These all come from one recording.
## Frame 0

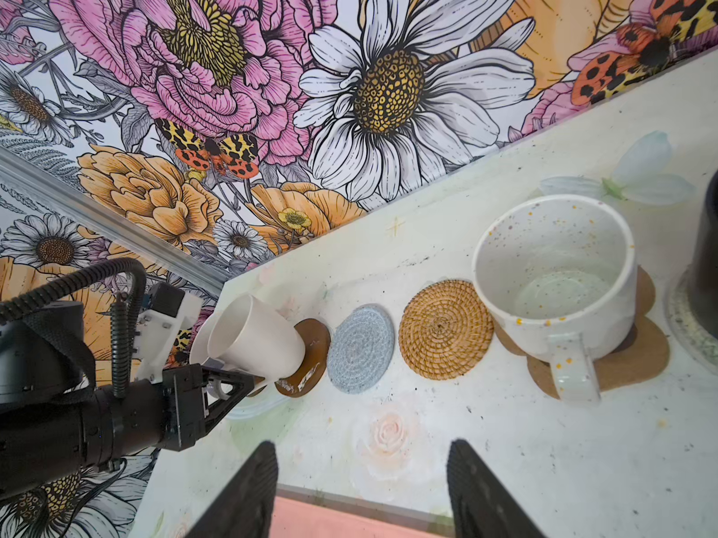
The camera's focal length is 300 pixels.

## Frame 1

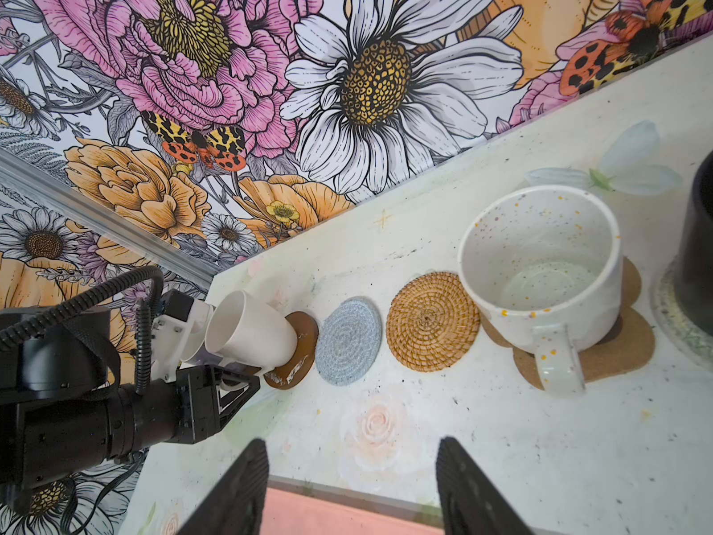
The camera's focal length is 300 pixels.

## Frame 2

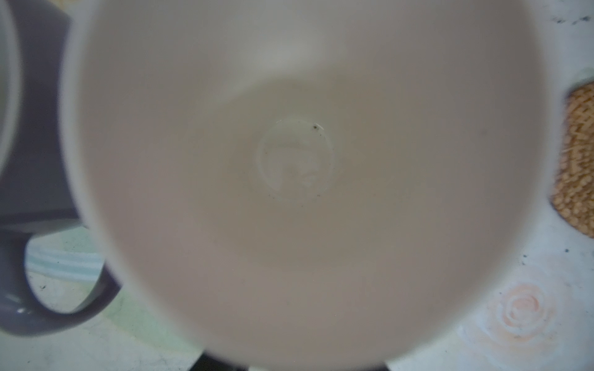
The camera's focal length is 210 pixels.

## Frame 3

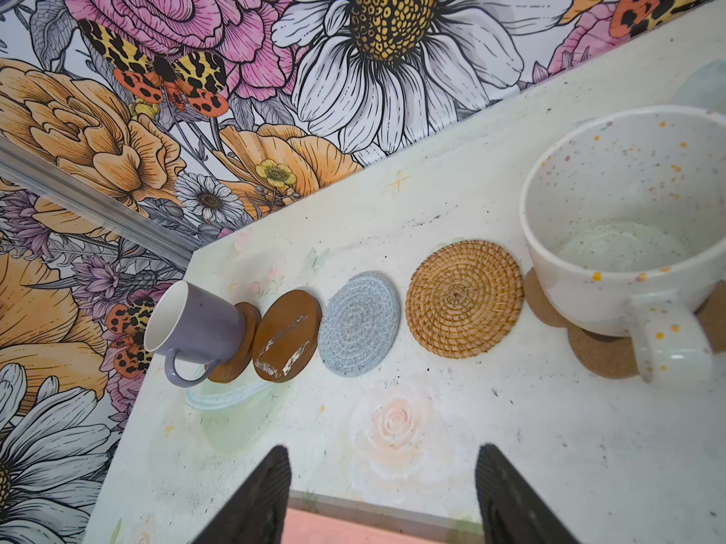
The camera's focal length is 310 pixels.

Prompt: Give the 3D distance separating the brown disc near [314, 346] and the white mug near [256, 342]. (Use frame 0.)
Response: My estimate is 9 centimeters.

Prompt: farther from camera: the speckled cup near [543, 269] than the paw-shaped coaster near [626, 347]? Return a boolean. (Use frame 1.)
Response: True

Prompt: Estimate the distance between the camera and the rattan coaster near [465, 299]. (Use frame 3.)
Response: Maybe 26 centimeters.

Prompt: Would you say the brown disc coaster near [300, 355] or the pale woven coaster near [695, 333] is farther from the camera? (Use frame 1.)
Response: Farther: the brown disc coaster

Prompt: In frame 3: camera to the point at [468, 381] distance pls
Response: About 24 centimeters.

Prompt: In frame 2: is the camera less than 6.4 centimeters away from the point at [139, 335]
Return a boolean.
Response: False

